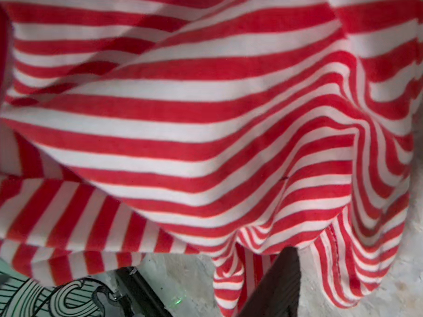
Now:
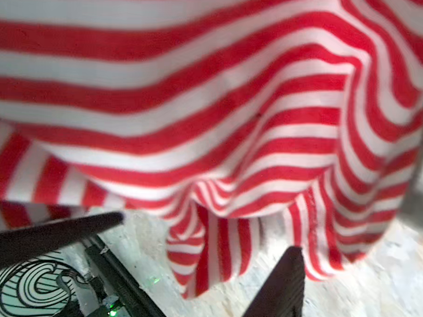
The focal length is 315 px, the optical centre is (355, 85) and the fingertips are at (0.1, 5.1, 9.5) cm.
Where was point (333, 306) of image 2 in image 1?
out of view
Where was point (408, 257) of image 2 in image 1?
[391, 299]
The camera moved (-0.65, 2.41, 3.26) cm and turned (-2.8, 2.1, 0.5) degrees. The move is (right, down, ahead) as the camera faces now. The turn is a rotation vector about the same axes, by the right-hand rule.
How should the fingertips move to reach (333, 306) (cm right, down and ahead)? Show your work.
In image 1: out of view, so can't triangulate
Estimated depth ≈ 13.2 cm
Right of the camera ≈ -0.9 cm
Down from the camera ≈ 8.7 cm
From the fingertips = (right, down, depth) - fingertips = (-0.9, 8.7, 13.2) - (0.1, 5.1, 9.5) = (-1.0, 3.6, 3.7) cm
Would closing now pinch that exact spot? no
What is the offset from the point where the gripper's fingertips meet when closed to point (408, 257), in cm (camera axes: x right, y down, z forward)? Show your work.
In image 1: (391, 299)
Lens distortion: small
Without the rotation = (391, 299) rotated by (2.8, -2.1, -0.5) degrees = (380, 276)
Parallax in x = 380 - 408 = -28 px
Pixels from centre = 380 - 355 = 25 px
Depth = (focal length × move right - pixels from centre × move ahead) / parallax = (315 × (-0.65) - 25 × 3.26) / (-28) = (-204.75 - 81.5) / (-28) = -286.25 / (-28) = 10.2 cm
Right of the camera ≈ 1.7 cm
Down from the camera ≈ 5.2 cm
From the fingertips = (right, down, depth) - fingertips = (1.7, 5.2, 10.2) - (0.1, 5.1, 9.5) = (1.6, 0.1, 0.7) cm
Would closing now pinch that exact spot? maybe
